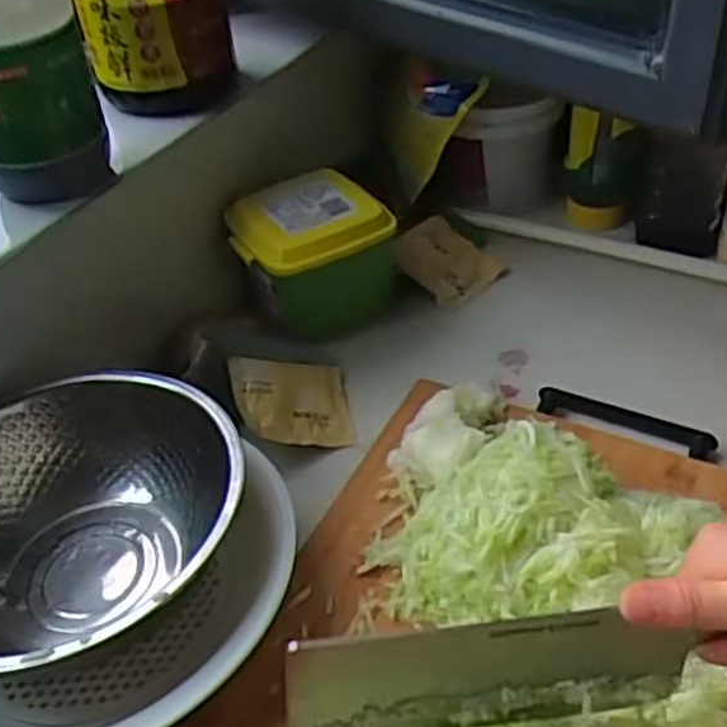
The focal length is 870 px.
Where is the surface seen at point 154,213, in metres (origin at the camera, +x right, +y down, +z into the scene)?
(-0.161, -0.115, 0.669)

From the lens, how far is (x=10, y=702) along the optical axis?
476 millimetres

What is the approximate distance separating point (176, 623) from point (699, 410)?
0.449 m

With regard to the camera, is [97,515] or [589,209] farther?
[589,209]

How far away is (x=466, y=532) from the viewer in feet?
1.613

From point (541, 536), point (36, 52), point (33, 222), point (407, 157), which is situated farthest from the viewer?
point (407, 157)

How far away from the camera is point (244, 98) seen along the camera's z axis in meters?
0.707

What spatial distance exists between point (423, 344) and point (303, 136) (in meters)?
0.213

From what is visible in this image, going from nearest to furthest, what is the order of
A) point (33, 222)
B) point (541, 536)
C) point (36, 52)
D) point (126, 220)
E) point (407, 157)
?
point (541, 536) < point (36, 52) < point (33, 222) < point (126, 220) < point (407, 157)

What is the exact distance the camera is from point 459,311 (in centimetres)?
75.0

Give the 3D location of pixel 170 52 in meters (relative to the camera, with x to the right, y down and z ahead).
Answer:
(-0.146, -0.235, 0.655)

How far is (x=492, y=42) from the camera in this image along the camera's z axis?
0.579m

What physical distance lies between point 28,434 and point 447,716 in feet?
1.073

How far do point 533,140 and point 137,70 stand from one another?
1.133 feet

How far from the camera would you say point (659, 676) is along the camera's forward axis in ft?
1.310

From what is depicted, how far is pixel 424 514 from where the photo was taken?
0.521m

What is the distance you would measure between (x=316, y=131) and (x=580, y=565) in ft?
1.513

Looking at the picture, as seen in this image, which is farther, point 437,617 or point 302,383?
point 302,383

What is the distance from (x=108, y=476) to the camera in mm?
572

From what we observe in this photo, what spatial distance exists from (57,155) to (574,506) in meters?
0.402

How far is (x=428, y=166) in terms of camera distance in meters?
0.774

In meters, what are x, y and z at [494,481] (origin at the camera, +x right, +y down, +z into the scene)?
(0.076, 0.068, 0.501)

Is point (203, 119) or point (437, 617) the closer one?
point (437, 617)
